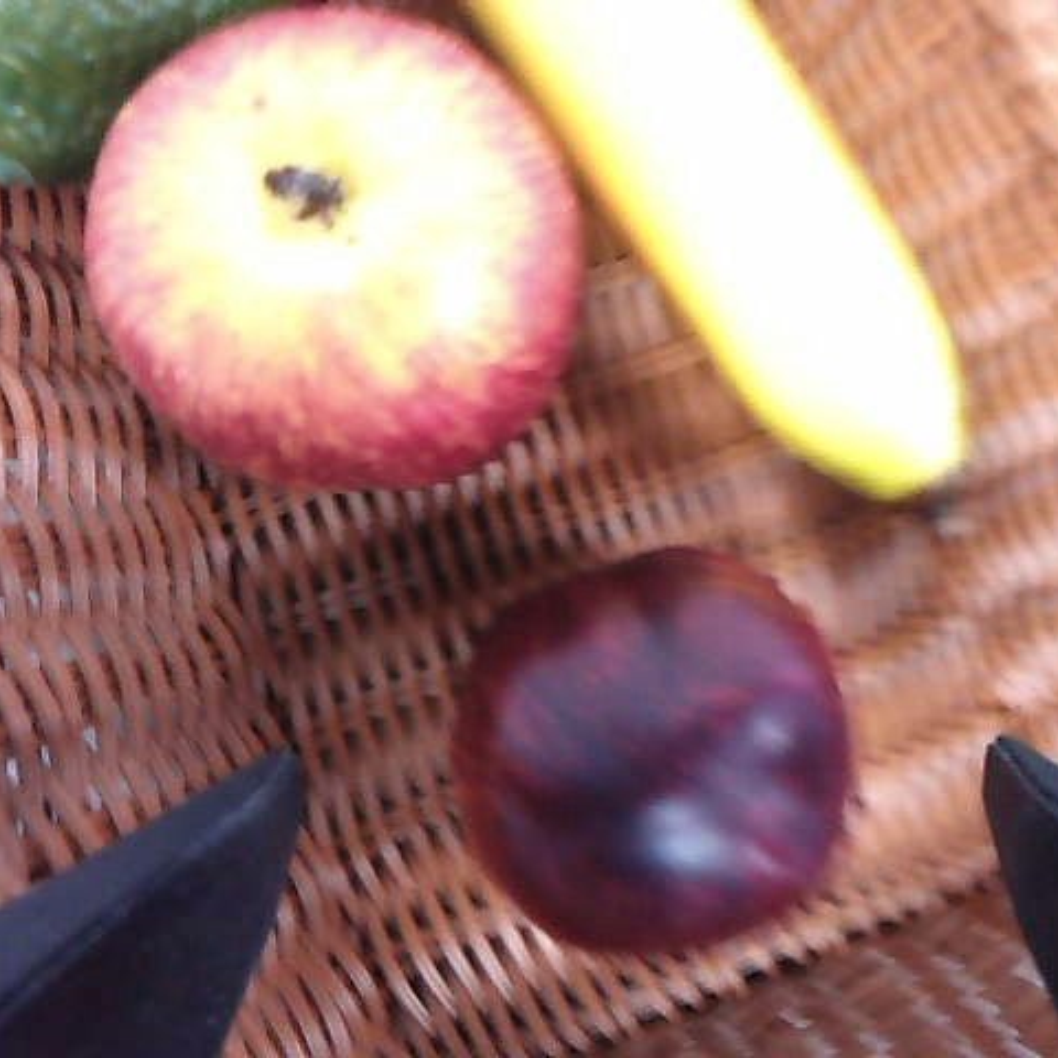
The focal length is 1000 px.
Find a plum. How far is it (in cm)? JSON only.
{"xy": [653, 748], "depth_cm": 12.5}
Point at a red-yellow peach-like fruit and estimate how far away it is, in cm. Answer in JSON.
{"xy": [333, 241], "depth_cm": 12.7}
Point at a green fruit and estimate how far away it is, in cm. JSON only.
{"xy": [36, 67], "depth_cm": 15.0}
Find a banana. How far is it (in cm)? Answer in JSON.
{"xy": [730, 221], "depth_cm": 15.8}
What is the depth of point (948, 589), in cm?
19.5
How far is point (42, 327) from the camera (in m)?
0.164
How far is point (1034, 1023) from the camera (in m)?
0.162
